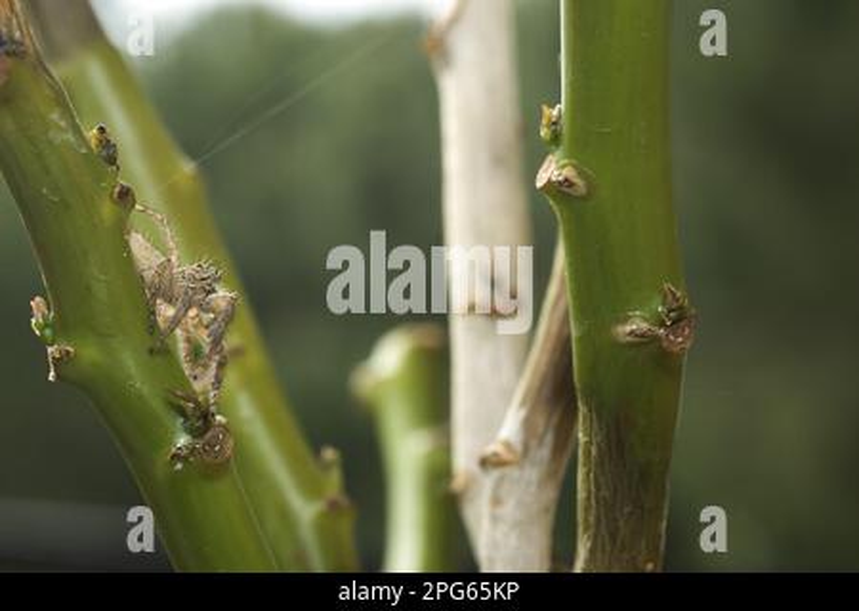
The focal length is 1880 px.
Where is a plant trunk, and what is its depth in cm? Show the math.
Pixel: (413, 447)
Endpoints: (403, 327), (424, 571)
Size in pixels = sqrt((424 - 403)**2 + (571 - 327)**2) = 245 px
Real size ~ 3.1 cm
Distance = focal length * real size / size in pixels = 1880 * 3.1 / 245 = 23.8 cm
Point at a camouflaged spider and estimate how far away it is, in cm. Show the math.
Pixel: (186, 306)
Endpoints: (140, 205), (216, 400)
Size in pixels = sqrt((216 - 140)**2 + (400 - 205)**2) = 209 px
Real size ~ 1.7 cm
Distance = focal length * real size / size in pixels = 1880 * 1.7 / 209 = 15.3 cm
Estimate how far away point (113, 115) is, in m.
0.17
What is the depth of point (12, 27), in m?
0.14
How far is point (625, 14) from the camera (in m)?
0.14
